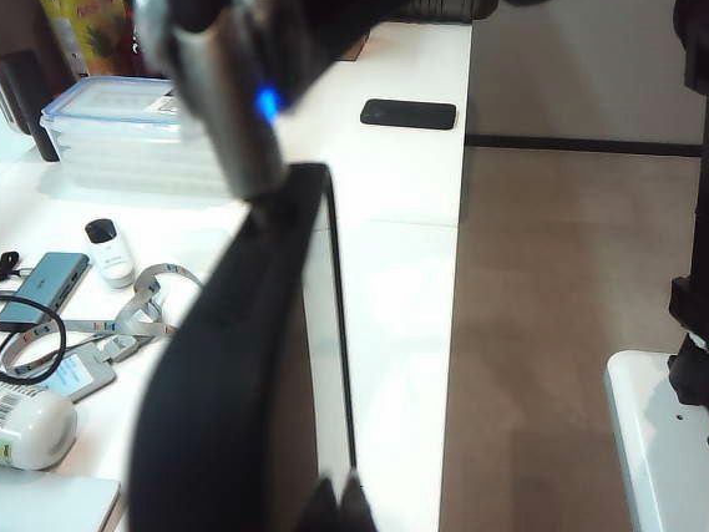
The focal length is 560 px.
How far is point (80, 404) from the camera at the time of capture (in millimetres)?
561

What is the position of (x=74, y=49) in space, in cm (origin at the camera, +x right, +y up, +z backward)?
(-45.3, 35.1, -93.8)

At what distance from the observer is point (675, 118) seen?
88.15 inches

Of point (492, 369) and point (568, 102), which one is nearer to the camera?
point (492, 369)

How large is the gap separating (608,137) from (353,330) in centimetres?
211.1

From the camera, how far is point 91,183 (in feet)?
2.838

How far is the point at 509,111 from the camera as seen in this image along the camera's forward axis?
7.727 ft

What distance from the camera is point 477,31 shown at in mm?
2178

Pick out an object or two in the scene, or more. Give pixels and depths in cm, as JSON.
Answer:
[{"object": "white desk", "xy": [391, 261], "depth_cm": 71.2}, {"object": "black phone", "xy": [409, 115], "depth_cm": 100.4}]

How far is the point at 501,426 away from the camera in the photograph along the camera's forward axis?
138.5 centimetres

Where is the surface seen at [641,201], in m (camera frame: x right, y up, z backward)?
(1.076, 0.243, -2.108)

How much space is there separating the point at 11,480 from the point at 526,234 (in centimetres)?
175.5

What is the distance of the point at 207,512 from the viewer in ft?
0.165

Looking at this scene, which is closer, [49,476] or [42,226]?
[49,476]

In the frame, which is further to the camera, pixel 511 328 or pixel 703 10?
pixel 511 328

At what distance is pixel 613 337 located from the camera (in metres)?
1.596

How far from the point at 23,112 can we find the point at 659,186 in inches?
84.17

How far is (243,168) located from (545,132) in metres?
2.519
